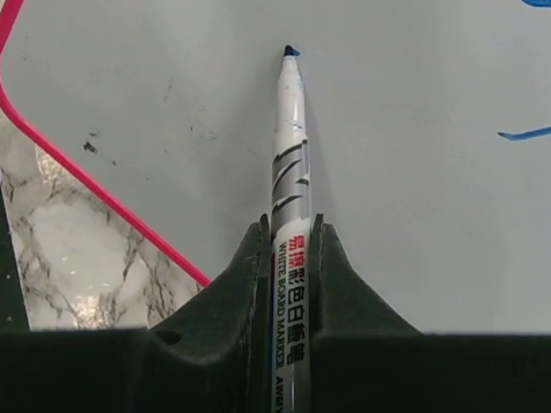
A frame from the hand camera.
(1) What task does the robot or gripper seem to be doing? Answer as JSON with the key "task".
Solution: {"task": "writing or drawing on a whiteboard"}
(2) At what distance from the camera does the whiteboard marker at (287, 144) appear? Roughly is fine.
Solution: Depth: 14 cm.
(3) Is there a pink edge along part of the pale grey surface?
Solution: Yes, a pink edge runs along part of the surface.
(4) What's the depth of the point at (123, 203) in this frame? Roughly is fine.
Solution: It's roughly 24 cm from the lens.
(5) How far back from the lens is the point at (229, 187)? Roughly is fine.
Solution: That's 21 cm.
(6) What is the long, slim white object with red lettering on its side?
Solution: A whiteboard marker
(7) the point at (530, 152) vs the point at (326, 264), which is further away
Solution: The point at (530, 152) is deeper.
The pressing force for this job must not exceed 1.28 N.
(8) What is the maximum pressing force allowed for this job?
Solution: The maximum pressing force allowed is 1.28 N.
